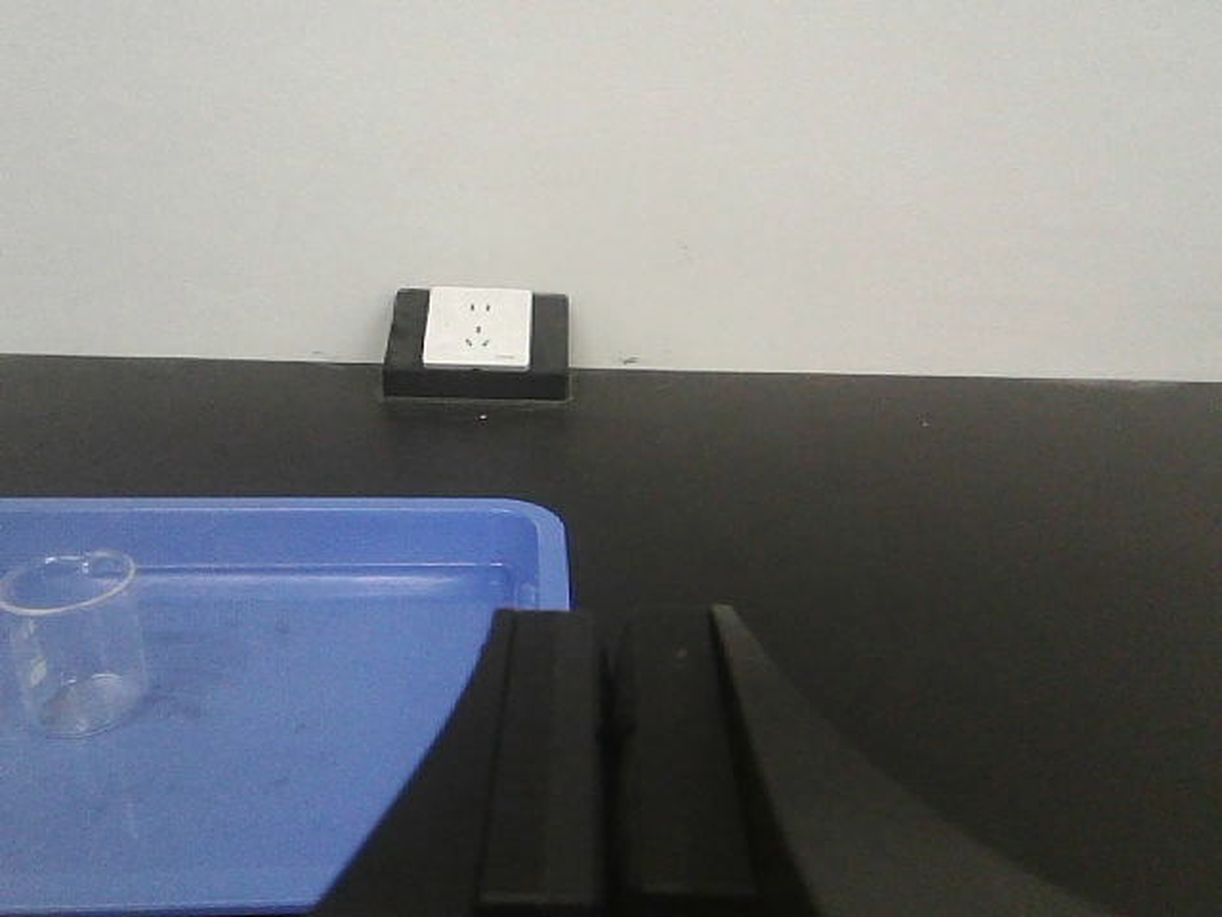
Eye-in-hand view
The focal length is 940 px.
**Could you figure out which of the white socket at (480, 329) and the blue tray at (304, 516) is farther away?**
The white socket

